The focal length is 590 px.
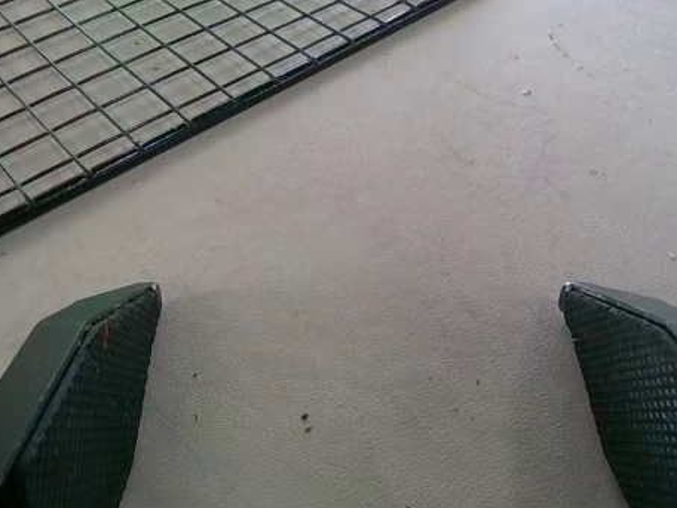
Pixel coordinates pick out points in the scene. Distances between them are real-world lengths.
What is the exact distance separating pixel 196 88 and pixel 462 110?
0.066 meters

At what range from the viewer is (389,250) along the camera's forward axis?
0.118 metres

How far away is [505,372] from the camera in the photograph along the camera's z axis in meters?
0.103

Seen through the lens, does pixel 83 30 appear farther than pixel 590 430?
Yes

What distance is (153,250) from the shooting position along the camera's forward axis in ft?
0.375

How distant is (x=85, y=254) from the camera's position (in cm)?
11.1

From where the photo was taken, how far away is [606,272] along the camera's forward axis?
0.379 ft

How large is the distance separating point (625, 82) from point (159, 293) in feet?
0.434

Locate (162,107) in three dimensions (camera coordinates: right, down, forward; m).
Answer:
(-0.042, -0.035, 0.140)

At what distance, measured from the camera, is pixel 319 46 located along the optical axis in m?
0.160

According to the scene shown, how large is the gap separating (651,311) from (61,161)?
0.116 meters

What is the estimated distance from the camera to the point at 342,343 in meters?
0.104

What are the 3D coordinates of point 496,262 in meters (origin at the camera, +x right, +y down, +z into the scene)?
(0.031, 0.002, 0.116)

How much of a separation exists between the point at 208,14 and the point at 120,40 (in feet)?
0.085

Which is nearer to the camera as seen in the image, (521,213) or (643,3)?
(521,213)

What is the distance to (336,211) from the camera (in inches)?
4.88

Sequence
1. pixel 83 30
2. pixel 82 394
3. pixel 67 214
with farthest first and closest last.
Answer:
pixel 83 30
pixel 67 214
pixel 82 394

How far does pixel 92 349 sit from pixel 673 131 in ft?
0.470

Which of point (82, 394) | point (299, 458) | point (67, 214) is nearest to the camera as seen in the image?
point (82, 394)

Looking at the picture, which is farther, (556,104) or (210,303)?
(556,104)

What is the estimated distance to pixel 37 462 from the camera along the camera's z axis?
0.059 m

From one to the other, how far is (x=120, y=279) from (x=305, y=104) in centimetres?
6.6

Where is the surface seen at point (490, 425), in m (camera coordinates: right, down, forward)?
(0.025, 0.028, 0.098)
